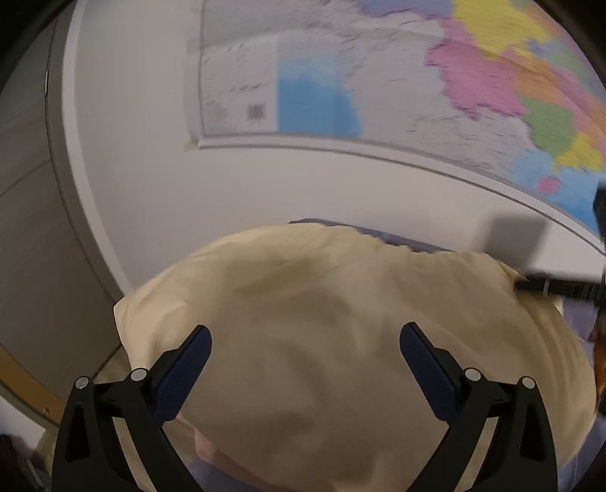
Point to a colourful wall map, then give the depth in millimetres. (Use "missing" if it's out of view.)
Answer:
(378,75), 187 mm
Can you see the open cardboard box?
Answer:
No.
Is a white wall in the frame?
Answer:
Yes.
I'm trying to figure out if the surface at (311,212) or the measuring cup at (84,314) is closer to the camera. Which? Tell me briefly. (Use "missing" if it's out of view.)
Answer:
missing
